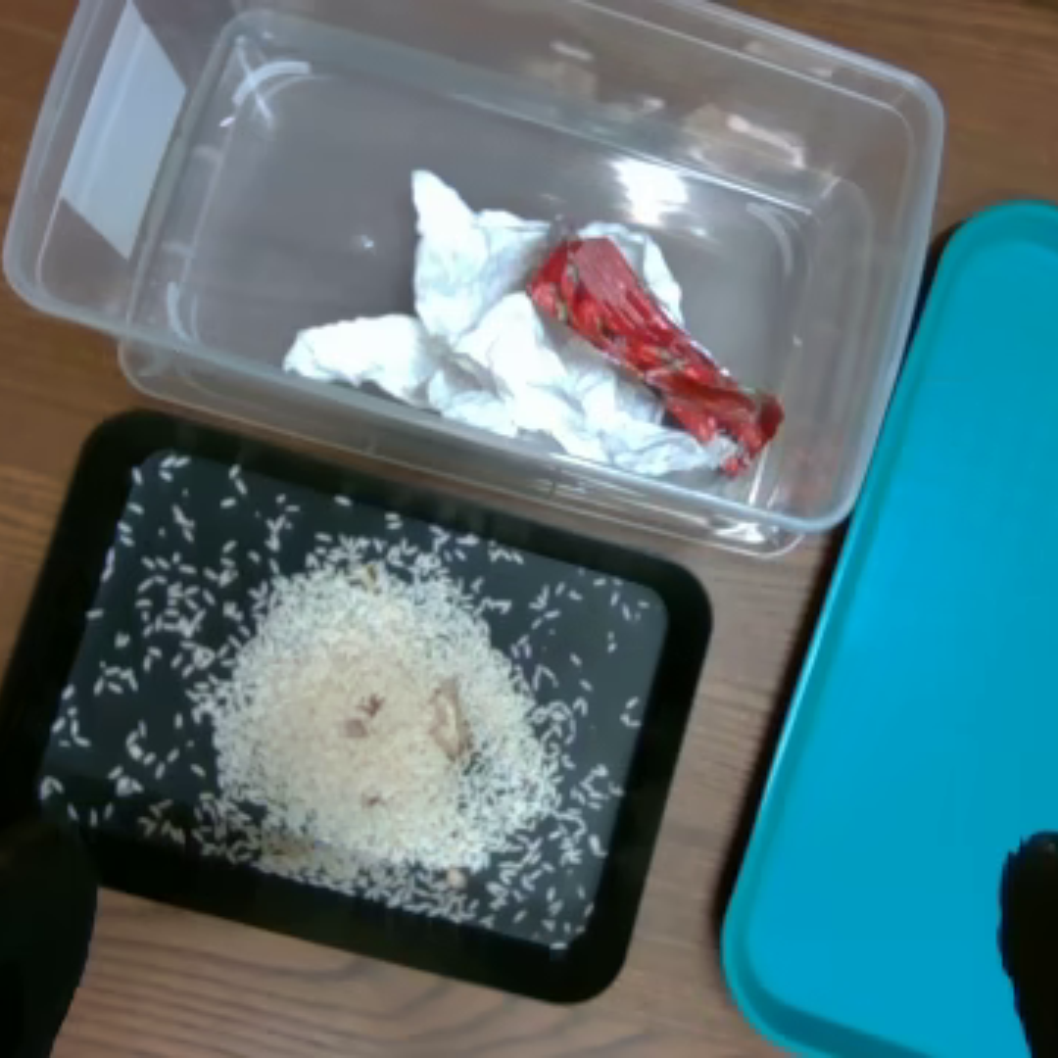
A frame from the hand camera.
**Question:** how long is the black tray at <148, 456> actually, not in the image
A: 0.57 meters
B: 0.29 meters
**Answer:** B

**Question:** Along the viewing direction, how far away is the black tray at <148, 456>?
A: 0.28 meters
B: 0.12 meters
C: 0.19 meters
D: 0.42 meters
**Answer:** D

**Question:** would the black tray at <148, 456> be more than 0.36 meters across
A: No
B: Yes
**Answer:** A

